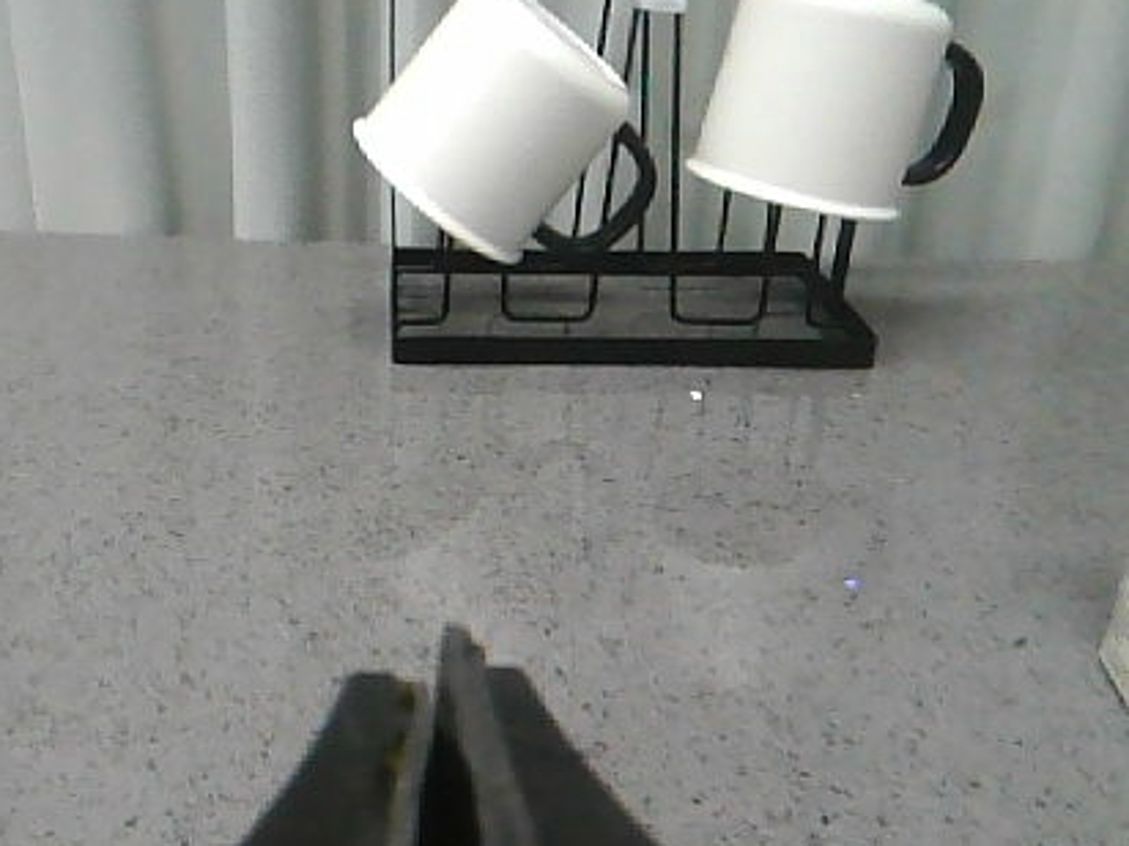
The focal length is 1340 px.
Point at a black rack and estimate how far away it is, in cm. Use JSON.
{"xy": [735, 302], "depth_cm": 69.7}
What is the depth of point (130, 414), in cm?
57.6
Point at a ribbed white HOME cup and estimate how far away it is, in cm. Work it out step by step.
Position in the image: (502, 105)
Opposite edges: (417, 56), (572, 182)
Size in the image = √((572 − 417)² + (182 − 56)²) = 200 px
Physical size ≈ 8.4 cm
Distance from the camera = focal length × physical size ÷ size in the image = 1340 × 8.4 ÷ 200 = 56.3 cm
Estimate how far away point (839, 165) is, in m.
0.555
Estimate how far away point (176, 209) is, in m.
0.812
